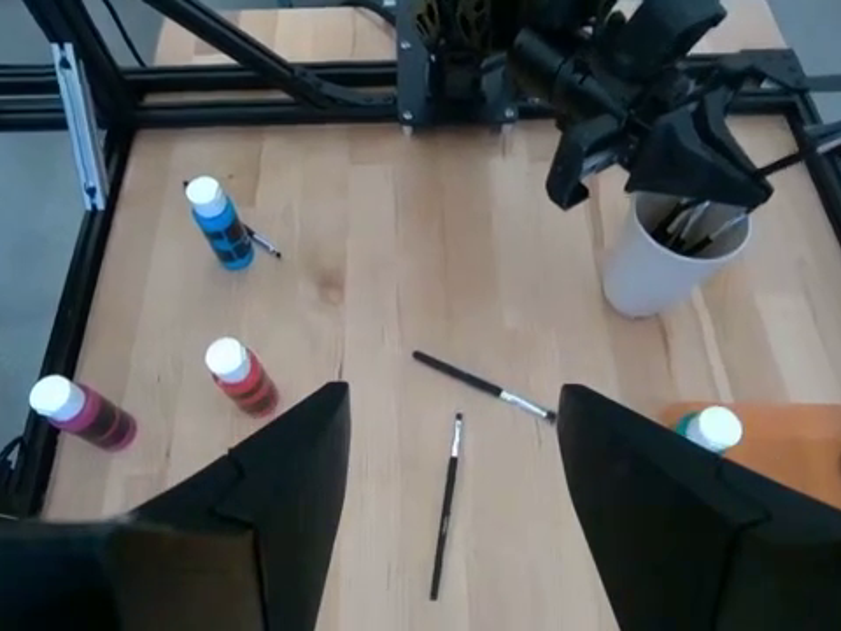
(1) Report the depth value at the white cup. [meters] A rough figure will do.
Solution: 0.44
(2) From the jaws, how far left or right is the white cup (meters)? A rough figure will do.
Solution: right 0.18
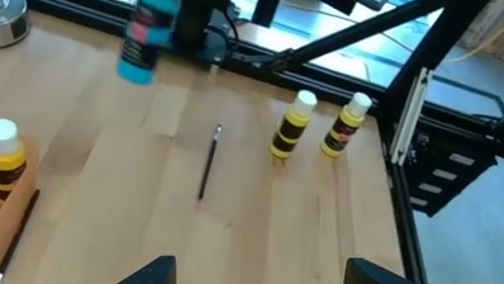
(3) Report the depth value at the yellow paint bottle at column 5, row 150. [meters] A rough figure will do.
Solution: 0.37
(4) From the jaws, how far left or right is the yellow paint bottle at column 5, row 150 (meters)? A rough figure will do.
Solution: left 0.20
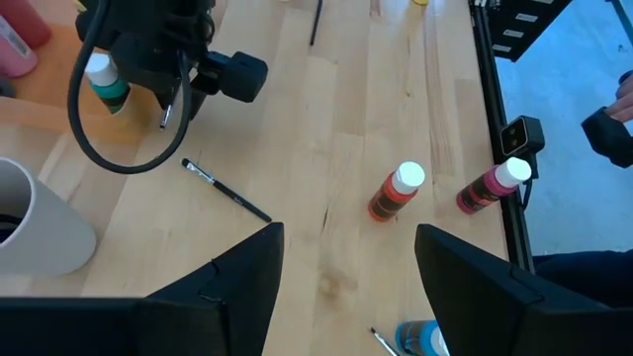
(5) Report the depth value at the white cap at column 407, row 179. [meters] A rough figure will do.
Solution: 0.31
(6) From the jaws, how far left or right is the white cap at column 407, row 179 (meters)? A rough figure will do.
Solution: right 0.07
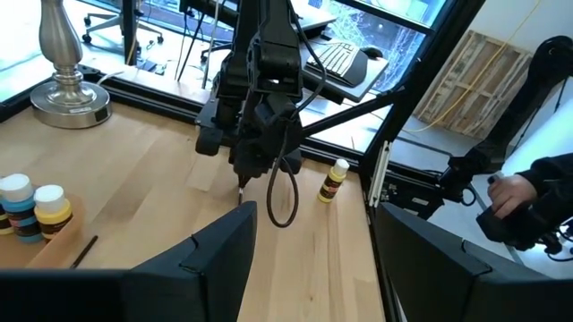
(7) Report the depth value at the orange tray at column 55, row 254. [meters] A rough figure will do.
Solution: 0.35
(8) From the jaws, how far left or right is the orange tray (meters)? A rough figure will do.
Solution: left 0.30
